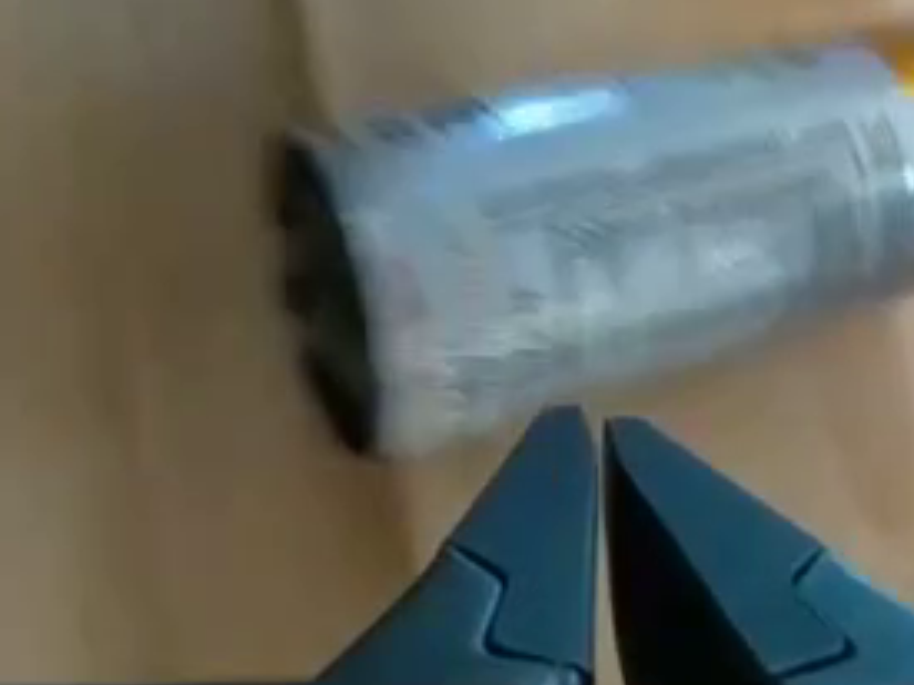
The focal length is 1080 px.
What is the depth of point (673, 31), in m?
0.257
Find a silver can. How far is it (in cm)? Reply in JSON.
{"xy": [553, 237], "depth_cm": 16.6}
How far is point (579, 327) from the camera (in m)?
0.164
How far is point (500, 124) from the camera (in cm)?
17.2
